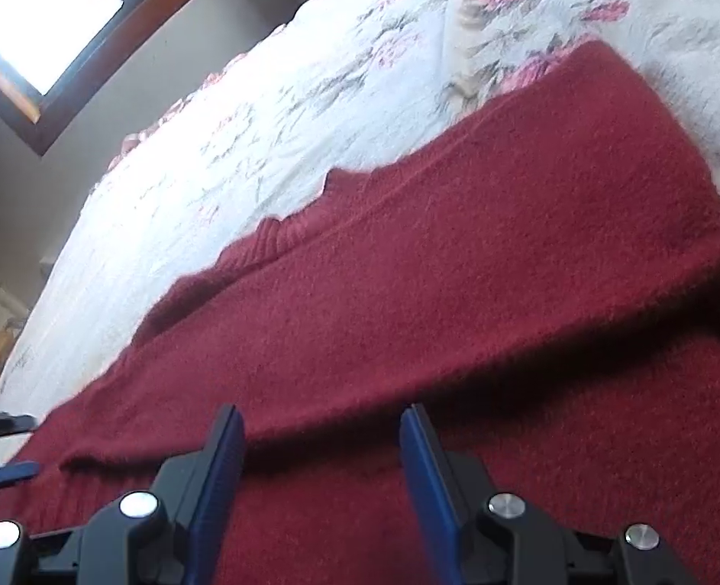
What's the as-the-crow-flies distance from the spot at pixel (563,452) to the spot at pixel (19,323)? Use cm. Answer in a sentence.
A string stretched from the spot at pixel (563,452) to the spot at pixel (19,323) would measure 304.1 cm.

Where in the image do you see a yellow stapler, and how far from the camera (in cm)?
I can't spot any yellow stapler.

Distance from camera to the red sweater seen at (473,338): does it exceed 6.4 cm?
Yes.

